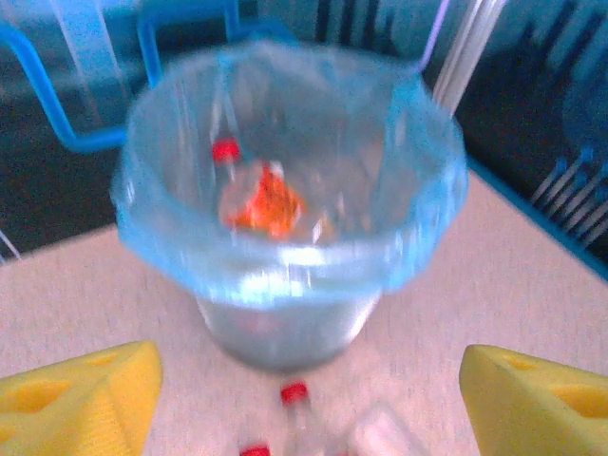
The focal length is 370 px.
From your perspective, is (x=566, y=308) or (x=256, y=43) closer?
(x=256, y=43)

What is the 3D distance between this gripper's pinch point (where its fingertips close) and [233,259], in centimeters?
13.3

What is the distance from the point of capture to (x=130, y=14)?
1.258 feet

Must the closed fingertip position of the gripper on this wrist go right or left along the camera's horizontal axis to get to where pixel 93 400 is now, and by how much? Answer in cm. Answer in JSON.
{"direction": "left", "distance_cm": 4.0}

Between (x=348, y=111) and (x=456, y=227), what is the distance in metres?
0.348

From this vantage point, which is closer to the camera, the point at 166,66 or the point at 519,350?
the point at 166,66

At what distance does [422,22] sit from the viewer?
23.58 inches

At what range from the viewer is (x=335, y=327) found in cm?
36.2

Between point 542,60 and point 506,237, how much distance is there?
0.947ft

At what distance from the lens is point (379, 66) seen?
34.9cm

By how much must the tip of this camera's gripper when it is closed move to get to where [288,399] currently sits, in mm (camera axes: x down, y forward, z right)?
(147, 295, -18)

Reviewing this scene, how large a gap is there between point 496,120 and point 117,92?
0.637 meters

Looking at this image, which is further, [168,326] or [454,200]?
[168,326]

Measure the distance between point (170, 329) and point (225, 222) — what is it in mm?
217

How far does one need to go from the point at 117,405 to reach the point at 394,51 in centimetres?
65.9

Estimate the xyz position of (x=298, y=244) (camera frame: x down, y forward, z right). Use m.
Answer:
(0.010, 0.214, -0.003)

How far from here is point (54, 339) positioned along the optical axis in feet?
1.448

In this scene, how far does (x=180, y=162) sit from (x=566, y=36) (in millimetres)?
592

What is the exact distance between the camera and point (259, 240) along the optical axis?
212 mm

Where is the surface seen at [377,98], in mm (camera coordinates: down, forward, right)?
(-121, 347, 69)

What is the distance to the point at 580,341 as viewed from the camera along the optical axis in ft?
1.663

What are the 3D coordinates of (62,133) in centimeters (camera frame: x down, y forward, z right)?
(-11.0, 42.8, -28.3)

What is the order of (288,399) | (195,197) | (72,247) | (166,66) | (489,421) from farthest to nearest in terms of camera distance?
(72,247)
(166,66)
(288,399)
(195,197)
(489,421)

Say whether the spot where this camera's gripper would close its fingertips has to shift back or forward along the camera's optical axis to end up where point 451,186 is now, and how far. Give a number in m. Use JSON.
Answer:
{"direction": "forward", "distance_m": 0.159}

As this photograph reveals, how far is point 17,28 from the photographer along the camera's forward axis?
13.55 inches

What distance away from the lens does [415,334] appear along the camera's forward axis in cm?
49.1

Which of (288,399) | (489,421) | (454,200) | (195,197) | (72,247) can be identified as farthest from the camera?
(72,247)
